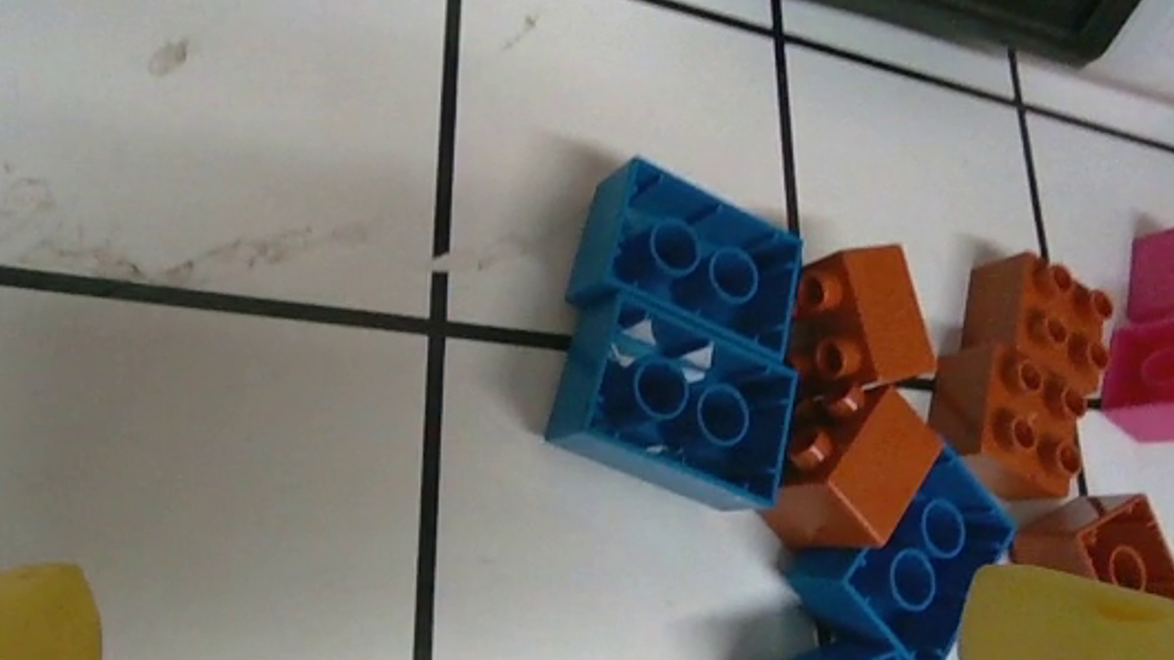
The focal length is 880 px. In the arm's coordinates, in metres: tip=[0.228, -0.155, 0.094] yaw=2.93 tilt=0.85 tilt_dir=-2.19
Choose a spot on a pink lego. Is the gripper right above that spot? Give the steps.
Pink lego: at (1166, 382)
Spot straight below the gripper: (338, 587)
Gap right in the image ≈ 0.237 m
Gap up in the image ≈ 0.055 m
Image right, in the arm's axes = (cos(yaw), sin(yaw)) = (cos(2.93), sin(2.93)) = (-0.978, 0.210)
Image up, in the arm's axes = (-sin(yaw), cos(yaw)) = (-0.210, -0.978)
Move = gap right * image right + gap up * image up = 0.237 * (-0.978, 0.210) + 0.055 * (-0.210, -0.978) = (-0.243, -0.004) m
Target = tip + move = (0.228, -0.155) + (-0.243, -0.004) = (-0.015, -0.159) m
Length of the move = sqrt((-0.243)^2 + (-0.004)^2) = 0.243 m
Lined up (within 0.02 m)? 0.243 >= 0.02, so no
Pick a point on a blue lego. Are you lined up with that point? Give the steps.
Blue lego: at (896, 594)
Spot straight below the gripper: (338, 587)
Gap right in the image ≈ 0.118 m
Gap up in the image ≈ -0.002 m
Image right, in the arm's axes = (cos(yaw), sin(yaw)) = (cos(2.93), sin(2.93)) = (-0.978, 0.210)
Image up, in the arm's axes = (-sin(yaw), cos(yaw)) = (-0.210, -0.978)
Move = gap right * image right + gap up * image up = 0.118 * (-0.978, 0.210) + (-0.002) * (-0.210, -0.978) = (-0.115, 0.027) m
Target = tip + move = (0.228, -0.155) + (-0.115, 0.027) = (0.113, -0.128) m
Length of the move = sqrt((-0.115)^2 + 0.027^2) = 0.118 m
Lined up (within 0.02 m)? 0.118 >= 0.02, so no
